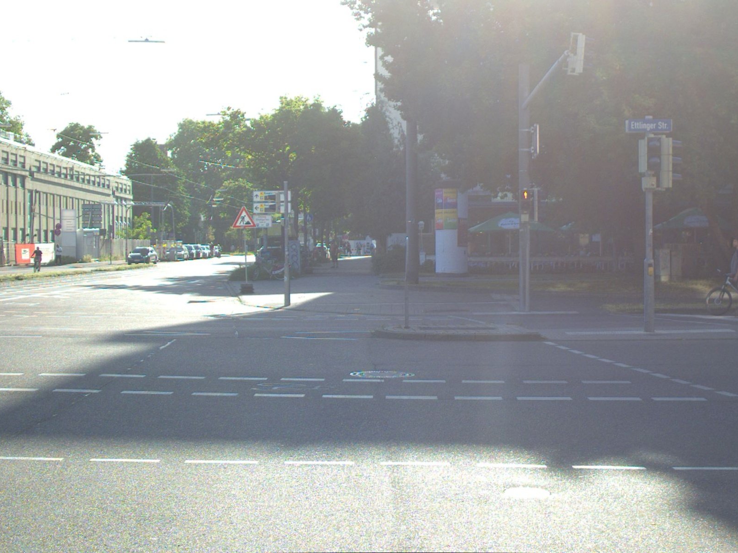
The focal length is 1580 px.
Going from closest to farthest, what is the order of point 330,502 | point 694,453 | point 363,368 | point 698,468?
point 330,502, point 698,468, point 694,453, point 363,368

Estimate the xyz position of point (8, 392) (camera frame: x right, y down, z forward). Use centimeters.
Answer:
(-369, 118, 1627)

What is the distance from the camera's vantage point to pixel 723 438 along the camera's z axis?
13339 mm

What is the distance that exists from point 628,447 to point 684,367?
741cm

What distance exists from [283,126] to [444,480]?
6731 cm

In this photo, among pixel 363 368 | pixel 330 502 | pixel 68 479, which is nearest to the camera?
pixel 330 502

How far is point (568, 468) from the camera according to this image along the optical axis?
11494 mm

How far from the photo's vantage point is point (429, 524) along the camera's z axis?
907 cm

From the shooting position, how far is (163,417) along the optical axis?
14.3m

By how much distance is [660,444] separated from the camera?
42.6 feet

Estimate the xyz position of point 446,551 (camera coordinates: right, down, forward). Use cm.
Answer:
(41, 143, 827)

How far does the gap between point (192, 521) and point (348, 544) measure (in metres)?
1.10

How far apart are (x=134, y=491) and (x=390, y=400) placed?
6348 millimetres

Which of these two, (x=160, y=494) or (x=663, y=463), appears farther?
(x=663, y=463)

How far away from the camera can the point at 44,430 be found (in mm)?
13287

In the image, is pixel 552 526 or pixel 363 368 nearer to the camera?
pixel 552 526

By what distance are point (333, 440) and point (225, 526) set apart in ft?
12.7

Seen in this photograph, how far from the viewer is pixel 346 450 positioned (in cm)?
1219

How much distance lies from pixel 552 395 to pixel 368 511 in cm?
760

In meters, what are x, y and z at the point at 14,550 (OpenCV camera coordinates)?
(-1.81, 1.39, 8.12)

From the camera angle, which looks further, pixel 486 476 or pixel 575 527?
pixel 486 476

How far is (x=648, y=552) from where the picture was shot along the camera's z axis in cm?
839

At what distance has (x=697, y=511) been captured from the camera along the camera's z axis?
9.70m
